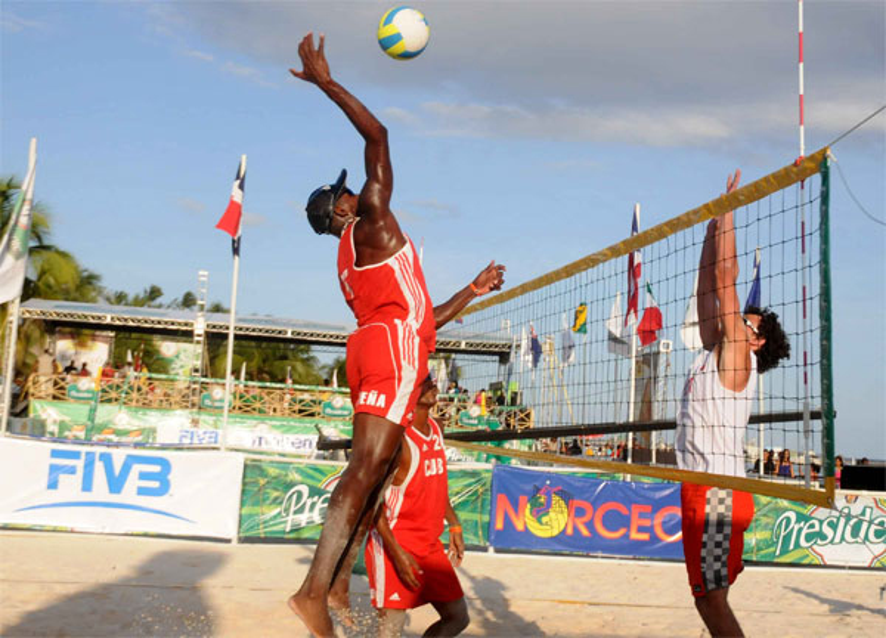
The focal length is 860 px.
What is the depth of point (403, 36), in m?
4.387
